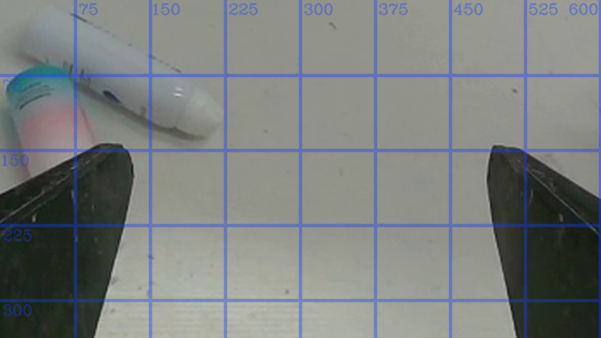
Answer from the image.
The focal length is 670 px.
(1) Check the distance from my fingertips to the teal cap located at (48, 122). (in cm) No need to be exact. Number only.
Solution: 34
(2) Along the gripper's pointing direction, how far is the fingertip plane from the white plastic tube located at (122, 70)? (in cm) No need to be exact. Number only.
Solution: 24
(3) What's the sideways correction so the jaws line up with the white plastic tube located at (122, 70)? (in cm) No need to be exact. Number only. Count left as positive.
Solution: 15
